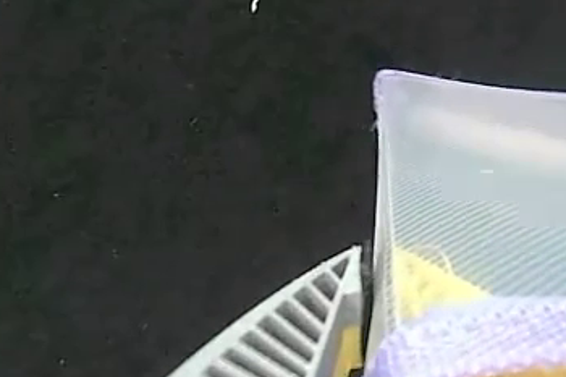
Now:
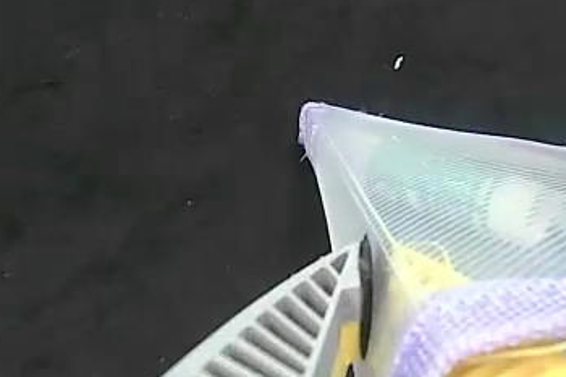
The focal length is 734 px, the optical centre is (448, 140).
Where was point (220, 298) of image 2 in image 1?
[109, 278]
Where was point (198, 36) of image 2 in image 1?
[26, 17]
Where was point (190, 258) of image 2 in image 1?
[67, 245]
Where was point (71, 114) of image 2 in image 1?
out of view
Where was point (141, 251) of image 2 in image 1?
[13, 249]
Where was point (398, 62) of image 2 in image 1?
out of view
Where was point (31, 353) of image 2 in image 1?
out of view
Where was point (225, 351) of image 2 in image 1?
on the gripper
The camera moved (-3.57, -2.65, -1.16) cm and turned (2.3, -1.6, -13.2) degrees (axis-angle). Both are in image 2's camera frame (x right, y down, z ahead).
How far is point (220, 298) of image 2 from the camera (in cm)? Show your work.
Match in image 1: (109, 278)
Lens distortion: small
Corrected for the turn = (109, 278) rotated by (-2.3, 1.6, 13.2) degrees = (106, 228)
Disparity in x = 106 − 220 = -114 px
Pixels from centre = 106 − 448 = -342 px
Depth = (focal length × move right − pixels from centre × move ahead) / disparity = (734 × (-3.57) − (-342) × (-1.16)) / (-114) = (-2620.38 − 396.72) / (-114) = -3017.1 / (-114) = 26.5 cm
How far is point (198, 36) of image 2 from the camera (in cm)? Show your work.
Match in image 1: (26, 17)
Lens distortion: small
Corrected for the turn = (26, 17) rotated by (-2.3, 1.6, 13.2) degrees = (91, -40)
Disparity in x = 91 − 198 = -107 px
Pixels from centre = 91 − 448 = -357 px
Depth = (focal length × move right − pixels from centre × move ahead) / disparity = (734 × (-3.57) − (-357) × (-1.16)) / (-107) = (-2620.38 − 414.12) / (-107) = -3034.5 / (-107) = 28.4 cm
